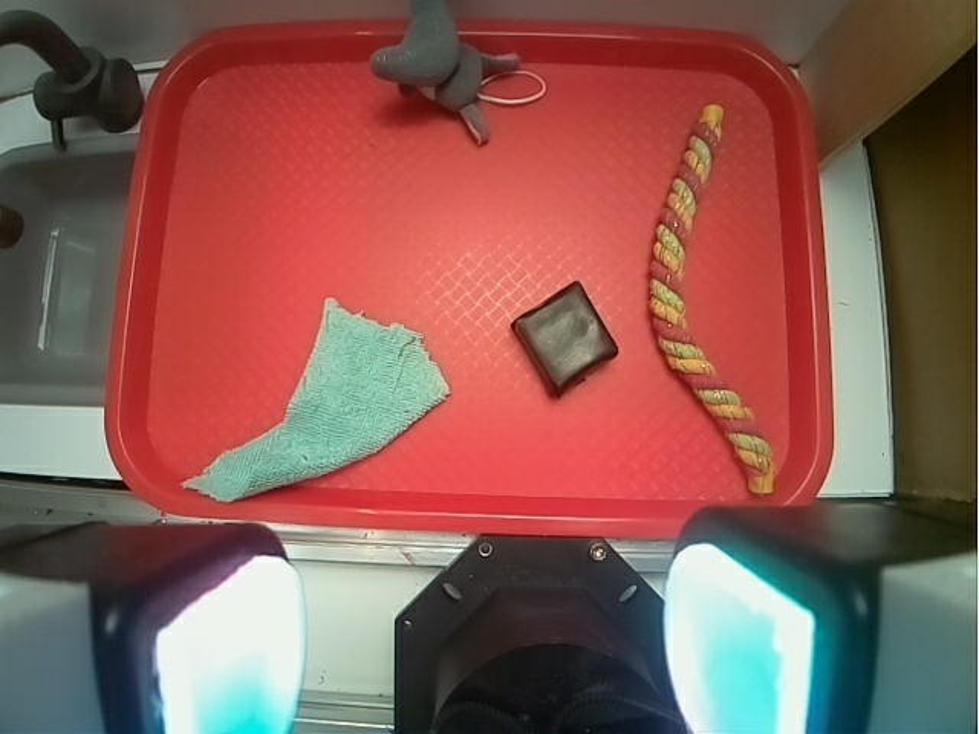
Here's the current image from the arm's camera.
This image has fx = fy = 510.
**Question:** Which half of a non-mirrored copy of this photo contains the part of the light blue cloth near 337,402, right or left?
**Answer:** Left.

**Question:** Which of the grey stuffed toy or the small dark block near 563,337 would a wiper moving downward from the image's top border reach sooner?
**Answer:** The grey stuffed toy.

